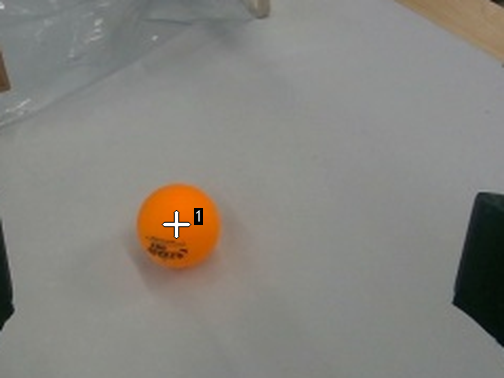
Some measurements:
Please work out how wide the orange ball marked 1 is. approximately 3.8 centimetres
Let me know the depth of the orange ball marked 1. approximately 20.4 centimetres
